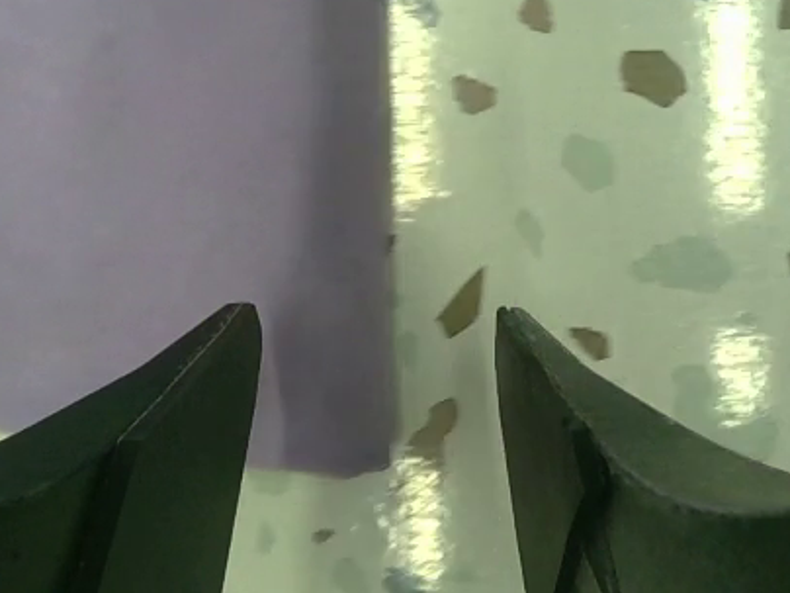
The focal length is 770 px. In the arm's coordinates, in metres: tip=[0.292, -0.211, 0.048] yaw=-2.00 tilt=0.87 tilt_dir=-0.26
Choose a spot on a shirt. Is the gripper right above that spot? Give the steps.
Shirt: pixel (73, 73)
Where the gripper would land: (412, 298)
Offset right in the image ≈ -0.090 m
Offset up in the image ≈ 0.057 m
Image right, in the arm's axes = (cos(yaw), sin(yaw)) = (cos(-2.00), sin(-2.00)) = (-0.416, -0.909)
Image up, in the arm's axes = (-sin(yaw), cos(yaw)) = (0.909, -0.416)
Move = offset right × image right + offset up × image up = -0.090 × (-0.416, -0.909) + 0.057 × (0.909, -0.416) = (0.089, 0.058) m
Target = tip + move = (0.292, -0.211) + (0.089, 0.058) = (0.381, -0.153) m
Length of the move = √(0.089² + 0.058²) = 0.106 m
Lined up (within 0.02 m)? 0.106 ≥ 0.02, so no
